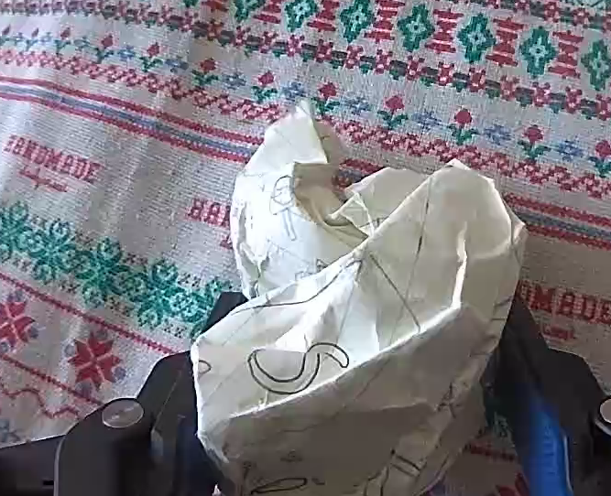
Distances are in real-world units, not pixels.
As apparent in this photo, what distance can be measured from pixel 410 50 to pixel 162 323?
0.317 ft

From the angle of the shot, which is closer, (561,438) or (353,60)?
(561,438)

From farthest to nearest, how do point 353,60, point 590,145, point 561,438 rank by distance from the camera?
point 353,60 → point 590,145 → point 561,438

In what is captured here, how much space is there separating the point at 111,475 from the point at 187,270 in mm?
76

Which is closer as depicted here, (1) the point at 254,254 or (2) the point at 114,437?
(2) the point at 114,437

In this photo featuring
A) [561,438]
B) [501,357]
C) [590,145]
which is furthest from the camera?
[590,145]

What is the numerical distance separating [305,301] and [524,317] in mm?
43

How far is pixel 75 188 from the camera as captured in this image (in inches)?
5.94

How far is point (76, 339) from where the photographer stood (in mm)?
141

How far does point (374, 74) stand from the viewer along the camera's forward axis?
144mm

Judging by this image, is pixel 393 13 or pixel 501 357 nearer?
pixel 501 357

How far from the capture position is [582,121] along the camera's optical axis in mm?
128

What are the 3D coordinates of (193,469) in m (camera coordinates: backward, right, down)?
(-0.081, -0.018, 0.034)

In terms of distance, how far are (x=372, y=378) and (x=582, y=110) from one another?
9.4 centimetres

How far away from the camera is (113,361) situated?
0.457ft

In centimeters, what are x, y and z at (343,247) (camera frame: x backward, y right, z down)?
(-10.2, 0.7, 0.0)

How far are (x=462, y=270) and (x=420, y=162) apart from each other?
0.177 ft

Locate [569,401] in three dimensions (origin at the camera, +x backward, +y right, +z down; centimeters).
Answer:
(-8.0, 4.0, 2.6)

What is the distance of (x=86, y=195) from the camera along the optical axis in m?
0.150

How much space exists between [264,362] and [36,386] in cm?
9.0

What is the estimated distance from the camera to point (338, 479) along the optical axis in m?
0.089

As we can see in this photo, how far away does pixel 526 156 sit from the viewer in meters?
0.129

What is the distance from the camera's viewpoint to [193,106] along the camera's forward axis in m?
0.152
